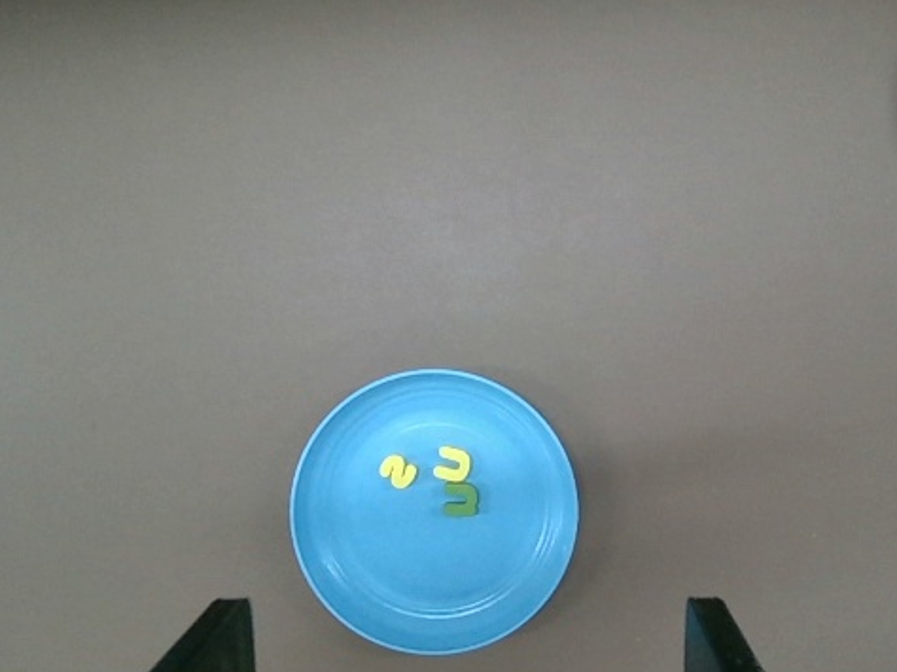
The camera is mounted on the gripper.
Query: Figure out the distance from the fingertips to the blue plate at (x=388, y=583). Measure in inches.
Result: 15.0
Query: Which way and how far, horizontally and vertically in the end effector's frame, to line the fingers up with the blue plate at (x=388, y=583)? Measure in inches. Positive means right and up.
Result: -3.2, -5.7
